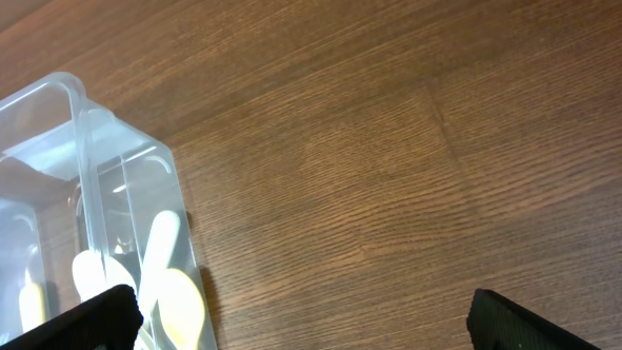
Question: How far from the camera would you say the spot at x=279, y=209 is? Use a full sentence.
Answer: The z-distance from the camera to the spot at x=279, y=209 is 24.5 cm.

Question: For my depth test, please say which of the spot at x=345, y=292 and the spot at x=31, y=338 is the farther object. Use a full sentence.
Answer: In this photo, of the spot at x=345, y=292 and the spot at x=31, y=338, the more distant one is the spot at x=345, y=292.

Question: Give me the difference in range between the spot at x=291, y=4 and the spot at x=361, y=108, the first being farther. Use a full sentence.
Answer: How much farther the spot at x=291, y=4 is than the spot at x=361, y=108 from the camera: 3.8 cm.

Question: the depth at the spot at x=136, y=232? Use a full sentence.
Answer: The z-distance from the camera to the spot at x=136, y=232 is 26.7 cm.

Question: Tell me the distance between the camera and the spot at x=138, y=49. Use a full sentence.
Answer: The spot at x=138, y=49 is at a depth of 32.0 cm.

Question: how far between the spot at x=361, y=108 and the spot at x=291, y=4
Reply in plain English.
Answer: Straight-line distance, the spot at x=361, y=108 to the spot at x=291, y=4: 11.5 cm.

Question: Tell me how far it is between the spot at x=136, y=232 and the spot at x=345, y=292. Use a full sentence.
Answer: In the real scene, the spot at x=136, y=232 and the spot at x=345, y=292 are separated by 17.1 cm, point to point.

